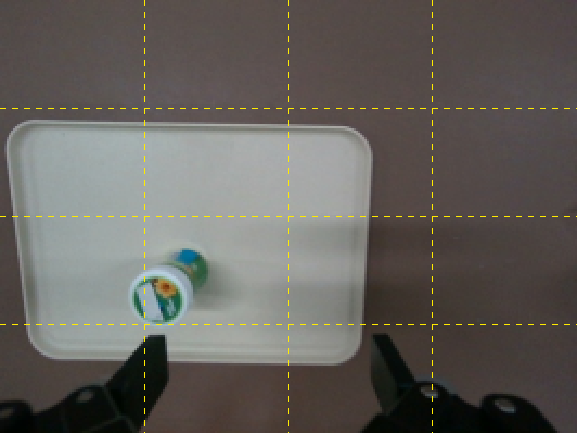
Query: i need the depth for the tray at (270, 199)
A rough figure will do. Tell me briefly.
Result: The distance between the lens and the tray at (270, 199) is 38 cm.
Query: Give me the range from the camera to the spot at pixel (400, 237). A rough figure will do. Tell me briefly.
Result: The spot at pixel (400, 237) is at a depth of 39 cm.
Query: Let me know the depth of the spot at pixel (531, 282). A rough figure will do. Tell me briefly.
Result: The depth of the spot at pixel (531, 282) is 40 cm.
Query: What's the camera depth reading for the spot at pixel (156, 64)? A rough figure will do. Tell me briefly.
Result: Measured from the camera, the spot at pixel (156, 64) is 35 cm away.
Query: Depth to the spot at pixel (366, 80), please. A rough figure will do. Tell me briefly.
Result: In camera coordinates, the spot at pixel (366, 80) has a depth of 36 cm.
